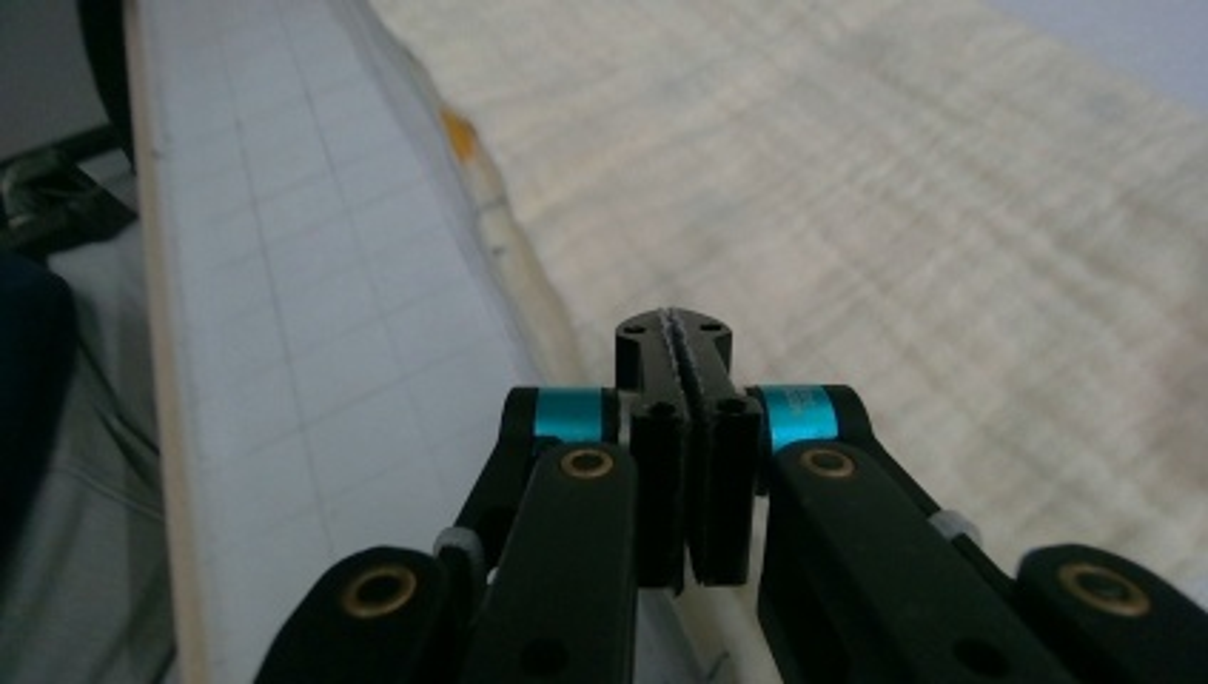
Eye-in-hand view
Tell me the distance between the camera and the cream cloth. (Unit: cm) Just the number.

14.6

